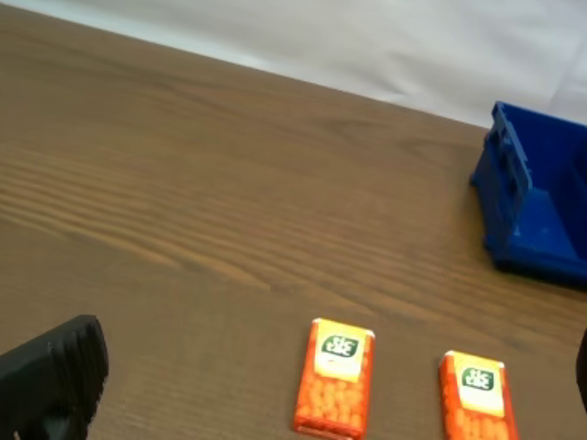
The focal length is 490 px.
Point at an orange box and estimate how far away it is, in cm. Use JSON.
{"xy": [337, 371], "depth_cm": 27.2}
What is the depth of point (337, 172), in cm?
46.1
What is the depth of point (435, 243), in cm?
40.3
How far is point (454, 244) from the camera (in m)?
0.406
